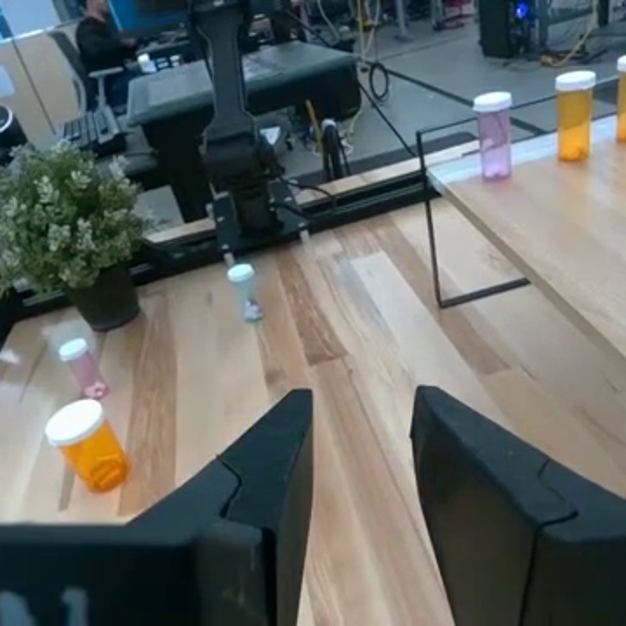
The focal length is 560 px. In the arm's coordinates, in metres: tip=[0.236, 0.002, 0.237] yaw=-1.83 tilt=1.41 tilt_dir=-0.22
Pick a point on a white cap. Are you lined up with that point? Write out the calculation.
White cap: pixel (73, 423)
Spot straight below the gripper: below the picture
Error right in the picture ≈ -0.245 m
Error up in the picture ≈ 0.248 m
Picture right, in the arm's axes = (cos(yaw), sin(yaw)) = (cos(-1.83), sin(-1.83)) = (-0.256, -0.967)
Picture up, in the arm's axes = (-sin(yaw), cos(yaw)) = (0.967, -0.256)
Move = error right × picture right + error up × picture up = -0.245 × (-0.256, -0.967) + 0.248 × (0.967, -0.256) = (0.303, 0.173) m
New position = tip + move = (0.236, 0.002) + (0.303, 0.173) = (0.539, 0.175) m
Distance to move = √(0.303² + 0.173²) = 0.349 m
Lined up (within 0.02 m)? 0.349 ≥ 0.02, so no
